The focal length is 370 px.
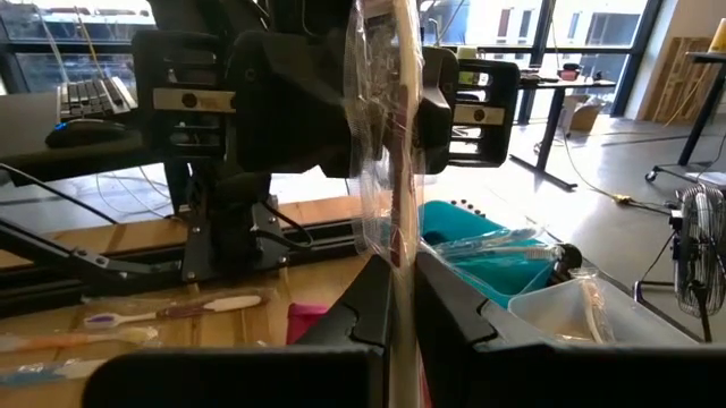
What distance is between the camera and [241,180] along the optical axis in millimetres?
418

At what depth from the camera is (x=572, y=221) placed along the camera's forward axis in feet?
7.703

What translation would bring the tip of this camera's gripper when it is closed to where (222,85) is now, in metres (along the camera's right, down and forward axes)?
(-0.080, -0.074, 0.062)

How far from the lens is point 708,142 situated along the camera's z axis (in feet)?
11.198

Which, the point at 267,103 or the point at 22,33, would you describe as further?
the point at 22,33

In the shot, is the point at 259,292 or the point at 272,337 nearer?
the point at 272,337

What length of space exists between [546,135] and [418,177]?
3.232 meters

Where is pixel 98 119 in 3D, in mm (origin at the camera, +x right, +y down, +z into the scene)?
(-539, -165, 720)

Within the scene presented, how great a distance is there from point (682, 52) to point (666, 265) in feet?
11.705

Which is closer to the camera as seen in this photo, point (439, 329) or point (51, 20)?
point (439, 329)

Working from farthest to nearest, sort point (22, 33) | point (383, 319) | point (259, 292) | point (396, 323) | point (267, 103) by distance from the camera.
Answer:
1. point (22, 33)
2. point (259, 292)
3. point (267, 103)
4. point (396, 323)
5. point (383, 319)

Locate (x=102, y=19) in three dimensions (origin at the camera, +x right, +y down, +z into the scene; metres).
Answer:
(-1.905, -1.304, 2.586)

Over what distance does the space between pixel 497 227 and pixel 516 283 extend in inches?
3.09

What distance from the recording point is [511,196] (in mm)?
2645

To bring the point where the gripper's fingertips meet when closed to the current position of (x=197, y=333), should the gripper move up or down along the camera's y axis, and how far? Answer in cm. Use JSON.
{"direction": "down", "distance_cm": 11.7}

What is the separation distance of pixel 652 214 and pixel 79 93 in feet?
10.069

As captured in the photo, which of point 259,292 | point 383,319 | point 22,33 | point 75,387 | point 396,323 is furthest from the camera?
point 22,33

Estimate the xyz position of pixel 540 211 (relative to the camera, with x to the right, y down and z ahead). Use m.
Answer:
(1.141, 0.055, 2.462)

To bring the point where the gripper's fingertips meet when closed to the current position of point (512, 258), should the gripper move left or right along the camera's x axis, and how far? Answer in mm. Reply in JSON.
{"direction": "right", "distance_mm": 156}

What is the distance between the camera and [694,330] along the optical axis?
1.564m

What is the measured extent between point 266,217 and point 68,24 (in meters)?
3.131

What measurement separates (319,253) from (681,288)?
5.569 ft

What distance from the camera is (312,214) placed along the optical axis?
60.3 cm

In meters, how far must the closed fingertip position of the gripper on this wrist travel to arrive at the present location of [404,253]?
0.012

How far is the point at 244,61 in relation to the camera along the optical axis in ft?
0.478

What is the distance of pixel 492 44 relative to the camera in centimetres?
366.2

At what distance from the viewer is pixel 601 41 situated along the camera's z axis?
4115 millimetres
